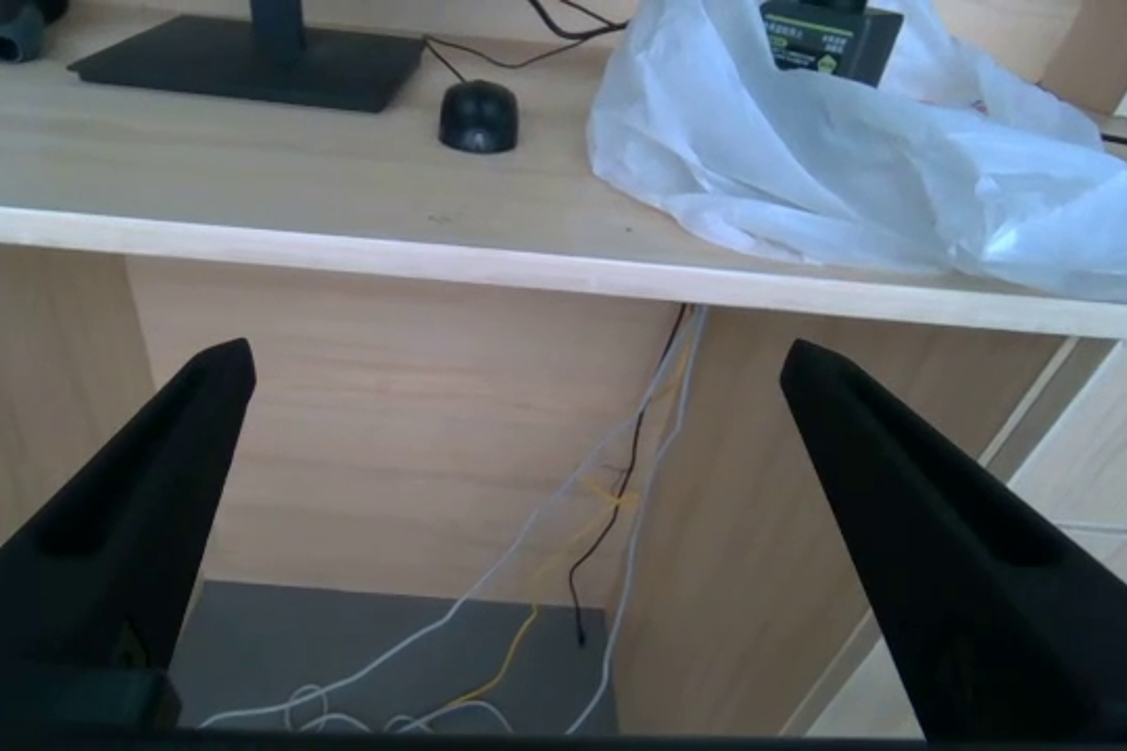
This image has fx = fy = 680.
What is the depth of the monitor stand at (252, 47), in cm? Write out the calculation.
True size ≈ 22.1 cm
Opposite edges: (136, 35), (416, 65)
Size in pixels = √((416 - 136)² + (65 - 35)²) = 282 px
Distance = focal length · true size / size in pixels = 680 · 22.1 / 282 = 53.3 cm
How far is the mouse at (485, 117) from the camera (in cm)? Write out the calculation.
True size ≈ 4.7 cm
Opposite edges: (440, 113), (517, 120)
Size in pixels = √((517 - 440)² + (120 - 113)²) = 77 px
Distance = focal length · true size / size in pixels = 680 · 4.7 / 77 = 41.5 cm
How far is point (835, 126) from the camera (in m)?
0.28
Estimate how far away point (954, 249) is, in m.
0.27
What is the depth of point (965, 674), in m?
0.08
